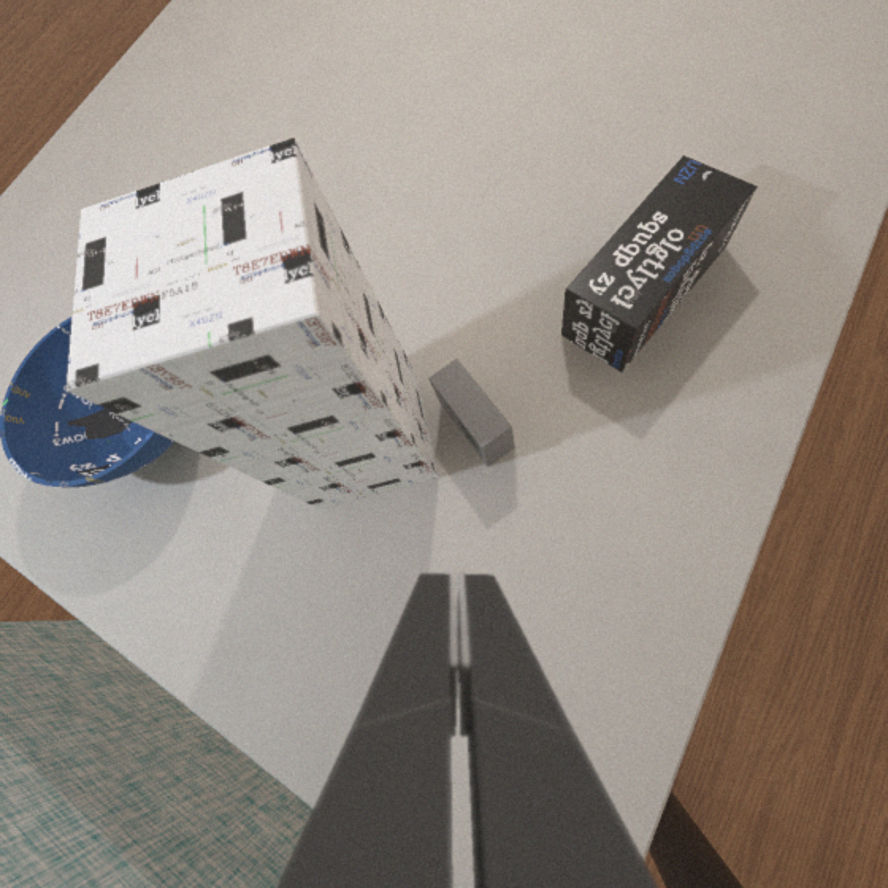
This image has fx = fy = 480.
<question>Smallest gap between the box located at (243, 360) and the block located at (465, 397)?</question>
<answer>1.3 cm</answer>
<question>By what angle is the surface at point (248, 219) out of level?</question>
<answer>0 degrees</answer>
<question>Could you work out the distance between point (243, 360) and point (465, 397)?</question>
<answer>16.8 cm</answer>
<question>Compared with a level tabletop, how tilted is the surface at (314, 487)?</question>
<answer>90 degrees</answer>
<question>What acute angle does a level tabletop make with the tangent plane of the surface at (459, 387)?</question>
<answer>0 degrees</answer>
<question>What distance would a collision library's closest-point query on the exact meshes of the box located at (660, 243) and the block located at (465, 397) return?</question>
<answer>8.1 cm</answer>
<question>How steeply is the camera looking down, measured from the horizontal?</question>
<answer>68 degrees</answer>
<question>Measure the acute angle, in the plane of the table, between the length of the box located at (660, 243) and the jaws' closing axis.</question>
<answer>49 degrees</answer>
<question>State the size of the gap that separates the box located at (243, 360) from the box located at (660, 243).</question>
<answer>11.4 cm</answer>
